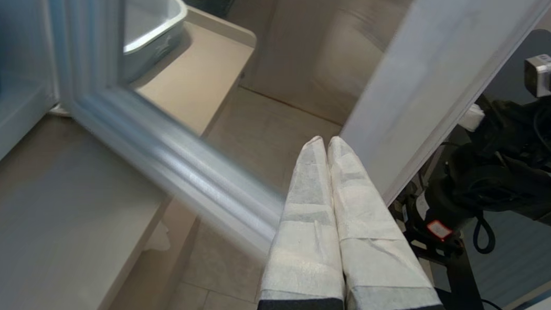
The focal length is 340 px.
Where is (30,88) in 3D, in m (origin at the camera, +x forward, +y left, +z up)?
(0.401, 0.273, 0.074)

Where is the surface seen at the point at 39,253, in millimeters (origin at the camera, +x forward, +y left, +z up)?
(329, 220, -93)

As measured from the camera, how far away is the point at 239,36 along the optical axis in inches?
30.41

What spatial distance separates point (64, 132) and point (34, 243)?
16.3 centimetres

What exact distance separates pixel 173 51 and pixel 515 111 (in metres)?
0.58

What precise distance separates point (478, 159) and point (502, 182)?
1.77 inches

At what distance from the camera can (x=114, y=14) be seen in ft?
1.20

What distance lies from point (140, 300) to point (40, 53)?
0.61 metres

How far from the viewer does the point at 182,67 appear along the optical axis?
651 mm

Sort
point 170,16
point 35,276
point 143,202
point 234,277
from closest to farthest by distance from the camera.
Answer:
point 35,276
point 143,202
point 170,16
point 234,277

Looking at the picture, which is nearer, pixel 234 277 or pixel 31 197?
pixel 31 197

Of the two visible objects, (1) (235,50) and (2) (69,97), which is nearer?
(2) (69,97)

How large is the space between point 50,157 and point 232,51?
44.5 centimetres

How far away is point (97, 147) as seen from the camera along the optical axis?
44.6 centimetres

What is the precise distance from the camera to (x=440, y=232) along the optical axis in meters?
0.54

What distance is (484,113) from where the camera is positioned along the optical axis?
44.8 centimetres

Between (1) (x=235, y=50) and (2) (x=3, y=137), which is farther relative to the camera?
(1) (x=235, y=50)

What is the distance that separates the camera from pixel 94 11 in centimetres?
35.1

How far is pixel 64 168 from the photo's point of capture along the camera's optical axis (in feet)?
1.34

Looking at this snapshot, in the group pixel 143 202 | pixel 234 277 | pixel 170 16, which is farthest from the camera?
pixel 234 277

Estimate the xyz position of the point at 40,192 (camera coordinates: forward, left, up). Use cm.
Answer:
(37.6, 24.9, -4.0)

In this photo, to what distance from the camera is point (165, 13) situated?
2.303 feet

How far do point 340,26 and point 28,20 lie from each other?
5.102 feet
